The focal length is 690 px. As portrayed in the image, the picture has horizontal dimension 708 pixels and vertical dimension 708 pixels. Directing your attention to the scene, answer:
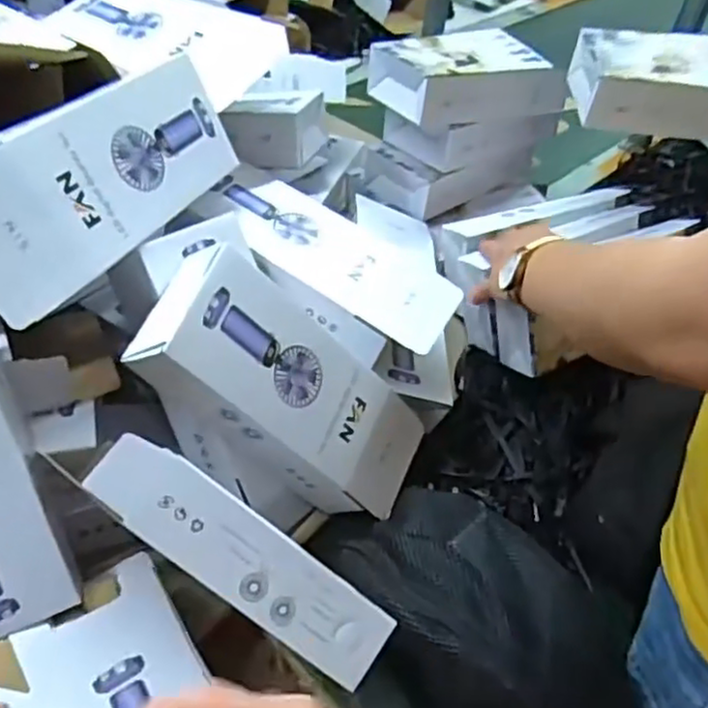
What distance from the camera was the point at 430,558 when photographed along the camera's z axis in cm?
54.2

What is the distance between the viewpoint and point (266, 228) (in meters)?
0.596

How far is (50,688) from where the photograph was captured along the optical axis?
426mm

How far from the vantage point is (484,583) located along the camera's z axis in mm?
520

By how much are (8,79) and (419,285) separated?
1.201 ft

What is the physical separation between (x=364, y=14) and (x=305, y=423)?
1.062 metres

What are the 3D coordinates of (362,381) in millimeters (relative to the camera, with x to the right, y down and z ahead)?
(7, 22, 553)

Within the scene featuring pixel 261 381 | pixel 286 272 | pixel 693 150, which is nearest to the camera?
pixel 261 381

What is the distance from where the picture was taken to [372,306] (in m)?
0.580

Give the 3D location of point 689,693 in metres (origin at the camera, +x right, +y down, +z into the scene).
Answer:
(0.227, 0.230, 0.465)

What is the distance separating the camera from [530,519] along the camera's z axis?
624 millimetres

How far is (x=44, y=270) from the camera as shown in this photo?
16.64 inches

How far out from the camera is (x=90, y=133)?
0.459m

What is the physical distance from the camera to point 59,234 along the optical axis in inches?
17.05

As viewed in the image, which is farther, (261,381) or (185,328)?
(261,381)

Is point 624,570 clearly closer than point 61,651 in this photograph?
No

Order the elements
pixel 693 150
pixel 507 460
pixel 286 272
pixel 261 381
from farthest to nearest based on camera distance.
pixel 693 150
pixel 507 460
pixel 286 272
pixel 261 381

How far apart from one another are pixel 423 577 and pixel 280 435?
6.20 inches

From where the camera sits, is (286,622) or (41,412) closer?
(286,622)

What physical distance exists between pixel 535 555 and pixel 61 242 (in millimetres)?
423

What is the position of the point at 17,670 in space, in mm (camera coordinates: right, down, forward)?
(-208, 196, 425)

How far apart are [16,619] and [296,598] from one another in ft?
0.577

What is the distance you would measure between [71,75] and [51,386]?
22.9 centimetres
